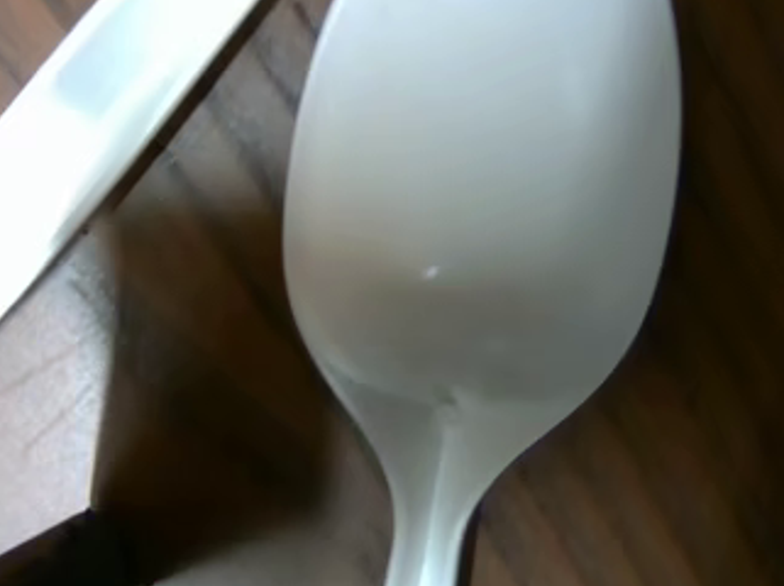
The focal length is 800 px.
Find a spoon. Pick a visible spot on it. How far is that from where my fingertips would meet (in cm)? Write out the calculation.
Where the fingertips would meet: at (465, 557), depth: about 9.5 cm
Spoon: at (484, 164), depth: about 8.0 cm
Ahead = object depth - fingertip depth = 8.0 - 9.5 = -1.5 cm
Right of the fingertips: about 0.2 cm
Down from the fingertips: about -4.5 cm
Distance = sqrt(ahead^2 + right^2 + down^2) = sqrt((-1.5)^2 + 0.2^2 + (-4.5)^2) = 4.7 cm
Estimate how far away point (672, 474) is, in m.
0.09
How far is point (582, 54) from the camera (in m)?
0.08
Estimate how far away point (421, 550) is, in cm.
9.6
